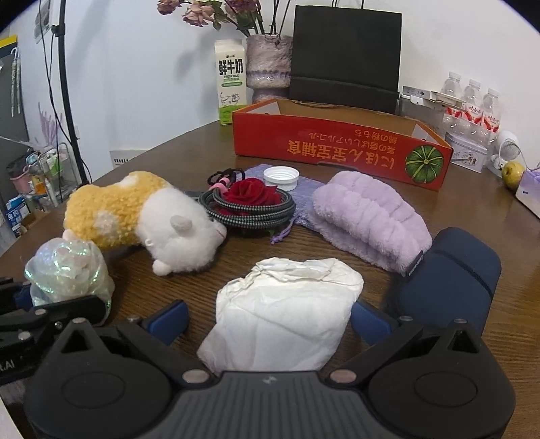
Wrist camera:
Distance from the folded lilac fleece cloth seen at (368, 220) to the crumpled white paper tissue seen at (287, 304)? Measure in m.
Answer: 0.088 m
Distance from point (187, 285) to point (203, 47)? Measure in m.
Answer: 0.820 m
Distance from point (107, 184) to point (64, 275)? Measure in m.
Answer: 0.280 m
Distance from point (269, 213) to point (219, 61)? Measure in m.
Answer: 0.511 m
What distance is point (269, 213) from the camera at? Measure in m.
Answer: 0.210 m
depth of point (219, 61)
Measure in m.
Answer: 0.481 m
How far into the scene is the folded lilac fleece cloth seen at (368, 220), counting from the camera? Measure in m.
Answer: 0.169 m
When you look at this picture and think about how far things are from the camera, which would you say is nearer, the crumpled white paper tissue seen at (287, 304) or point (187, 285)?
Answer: the crumpled white paper tissue seen at (287, 304)
